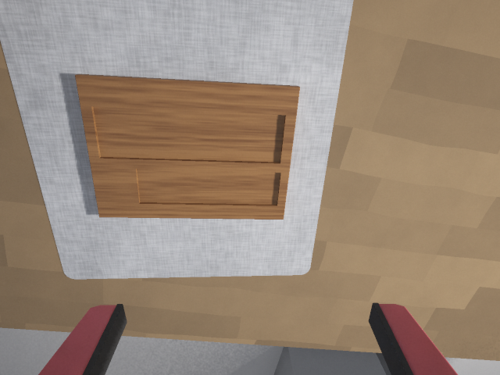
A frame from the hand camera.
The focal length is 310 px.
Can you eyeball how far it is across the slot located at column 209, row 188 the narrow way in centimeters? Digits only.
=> 4.1
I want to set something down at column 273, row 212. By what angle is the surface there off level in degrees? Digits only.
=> 0
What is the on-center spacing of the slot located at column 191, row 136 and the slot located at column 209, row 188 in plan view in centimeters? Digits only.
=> 5.9
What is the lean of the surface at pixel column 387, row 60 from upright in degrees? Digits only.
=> 90
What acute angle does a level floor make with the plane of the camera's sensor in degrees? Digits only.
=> 26
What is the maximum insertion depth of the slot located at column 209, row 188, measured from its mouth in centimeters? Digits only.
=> 0.3
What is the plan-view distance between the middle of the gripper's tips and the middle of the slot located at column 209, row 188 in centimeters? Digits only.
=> 8.0
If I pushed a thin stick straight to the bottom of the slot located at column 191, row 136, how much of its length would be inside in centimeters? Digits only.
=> 0.4
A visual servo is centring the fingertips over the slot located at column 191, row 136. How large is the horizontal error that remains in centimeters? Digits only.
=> 4.3
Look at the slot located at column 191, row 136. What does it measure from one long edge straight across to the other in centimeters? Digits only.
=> 5.1
